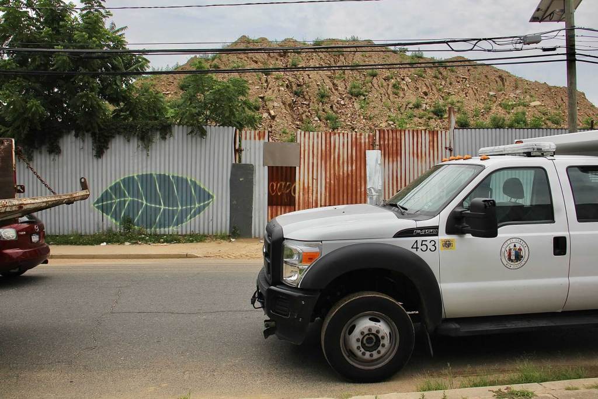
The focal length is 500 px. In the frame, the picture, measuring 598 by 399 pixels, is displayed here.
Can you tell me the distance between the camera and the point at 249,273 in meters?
9.66

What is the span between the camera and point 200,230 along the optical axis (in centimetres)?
1411

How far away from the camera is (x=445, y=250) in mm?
4312

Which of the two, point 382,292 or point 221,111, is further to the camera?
point 221,111

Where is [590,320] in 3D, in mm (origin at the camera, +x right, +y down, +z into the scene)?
(2659, 1104, 4547)

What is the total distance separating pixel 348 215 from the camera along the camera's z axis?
15.8 ft

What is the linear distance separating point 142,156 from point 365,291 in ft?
36.8

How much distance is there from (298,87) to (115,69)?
23.9m

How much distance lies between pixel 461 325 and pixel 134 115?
12860mm

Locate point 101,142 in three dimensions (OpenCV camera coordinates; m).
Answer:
(-5.62, -1.63, 14.16)

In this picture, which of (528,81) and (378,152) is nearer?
(378,152)

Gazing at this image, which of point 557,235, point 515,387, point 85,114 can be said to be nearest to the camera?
point 515,387

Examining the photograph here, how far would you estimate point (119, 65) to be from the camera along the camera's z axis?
14.1 m

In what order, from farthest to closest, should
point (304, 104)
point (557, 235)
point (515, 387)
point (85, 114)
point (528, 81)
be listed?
1. point (528, 81)
2. point (304, 104)
3. point (85, 114)
4. point (557, 235)
5. point (515, 387)

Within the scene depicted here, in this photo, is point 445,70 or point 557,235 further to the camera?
point 445,70

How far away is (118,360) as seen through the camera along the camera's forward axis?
5.00 meters

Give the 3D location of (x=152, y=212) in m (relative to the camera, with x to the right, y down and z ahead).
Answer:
(-4.12, 0.36, 14.03)

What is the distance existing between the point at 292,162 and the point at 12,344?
9.59 meters

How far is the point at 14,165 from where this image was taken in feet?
18.7

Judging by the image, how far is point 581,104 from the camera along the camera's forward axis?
40219 mm

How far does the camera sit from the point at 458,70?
4425 cm

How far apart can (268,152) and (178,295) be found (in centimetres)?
713

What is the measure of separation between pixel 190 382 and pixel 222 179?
10095mm
